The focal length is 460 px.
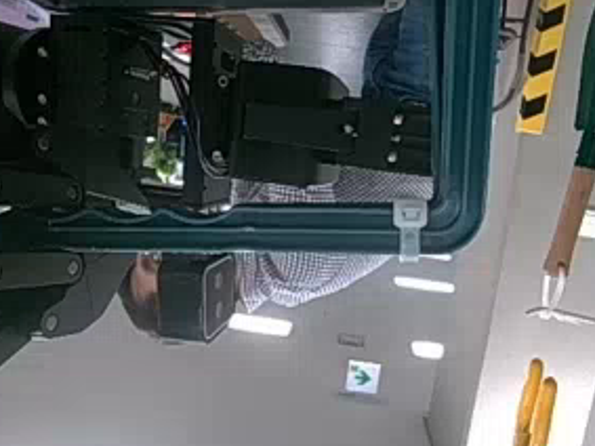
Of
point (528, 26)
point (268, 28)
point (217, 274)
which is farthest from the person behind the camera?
point (528, 26)

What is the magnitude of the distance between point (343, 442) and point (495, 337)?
153.6 centimetres

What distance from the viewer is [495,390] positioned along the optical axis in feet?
6.828

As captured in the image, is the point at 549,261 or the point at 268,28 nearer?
the point at 549,261

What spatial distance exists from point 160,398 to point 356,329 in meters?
1.587

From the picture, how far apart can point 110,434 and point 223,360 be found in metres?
0.942

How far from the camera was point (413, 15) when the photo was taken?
0.935 m

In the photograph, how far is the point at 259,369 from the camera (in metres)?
3.615

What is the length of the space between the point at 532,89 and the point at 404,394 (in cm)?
228.3

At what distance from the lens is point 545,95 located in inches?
77.12

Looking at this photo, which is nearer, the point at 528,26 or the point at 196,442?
the point at 528,26

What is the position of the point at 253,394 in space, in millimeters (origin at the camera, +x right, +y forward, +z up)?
(-328, 3481, -1308)

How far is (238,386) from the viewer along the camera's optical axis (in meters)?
3.524

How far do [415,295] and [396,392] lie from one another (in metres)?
0.740

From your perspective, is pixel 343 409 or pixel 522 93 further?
pixel 343 409

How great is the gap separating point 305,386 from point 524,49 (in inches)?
106.64

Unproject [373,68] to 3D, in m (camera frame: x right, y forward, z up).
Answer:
(0.184, 1.092, 0.373)

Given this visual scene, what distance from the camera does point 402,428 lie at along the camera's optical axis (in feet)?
10.381

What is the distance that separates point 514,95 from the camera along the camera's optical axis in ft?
7.542

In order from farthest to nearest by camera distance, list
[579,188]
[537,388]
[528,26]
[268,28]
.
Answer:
[528,26] > [268,28] > [537,388] > [579,188]

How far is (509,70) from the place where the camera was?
235.0 centimetres

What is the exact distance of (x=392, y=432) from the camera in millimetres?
3147

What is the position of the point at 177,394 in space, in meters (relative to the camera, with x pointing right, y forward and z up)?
(-0.892, 3.481, -1.294)
